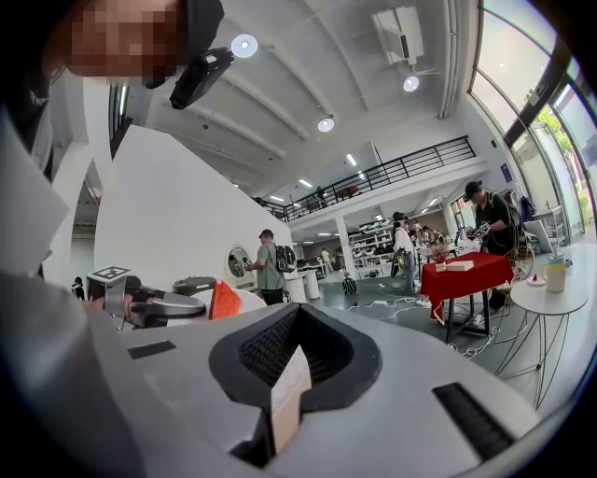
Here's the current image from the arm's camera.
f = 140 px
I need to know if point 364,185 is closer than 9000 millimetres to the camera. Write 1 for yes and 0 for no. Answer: 1
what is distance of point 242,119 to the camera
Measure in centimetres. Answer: 416.8 centimetres
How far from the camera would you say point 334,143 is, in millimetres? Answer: 5205 millimetres
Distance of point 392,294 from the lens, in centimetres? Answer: 241.4 centimetres
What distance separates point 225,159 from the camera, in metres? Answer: 5.646 metres
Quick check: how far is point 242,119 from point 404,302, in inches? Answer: 278.4 inches
